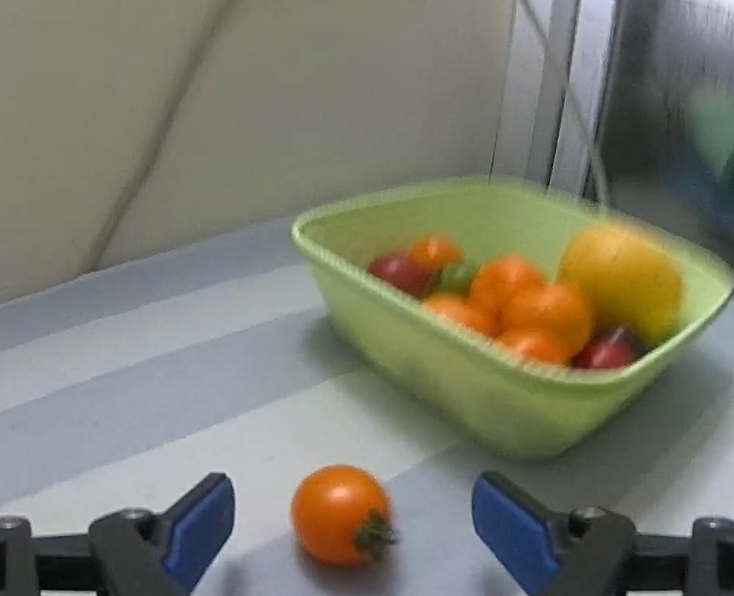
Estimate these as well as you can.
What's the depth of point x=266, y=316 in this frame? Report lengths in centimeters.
29.1 cm
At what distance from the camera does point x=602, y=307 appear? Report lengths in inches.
9.5 in
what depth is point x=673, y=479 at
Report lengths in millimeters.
193 mm
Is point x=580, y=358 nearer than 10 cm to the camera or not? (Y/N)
N
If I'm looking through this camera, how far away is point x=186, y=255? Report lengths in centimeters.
36.8 cm
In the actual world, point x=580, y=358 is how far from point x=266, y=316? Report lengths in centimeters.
15.7 cm
